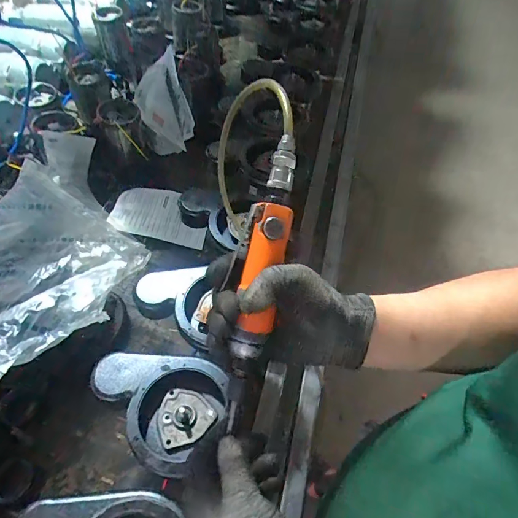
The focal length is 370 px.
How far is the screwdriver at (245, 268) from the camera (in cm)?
32.7
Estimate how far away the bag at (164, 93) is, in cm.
94.2
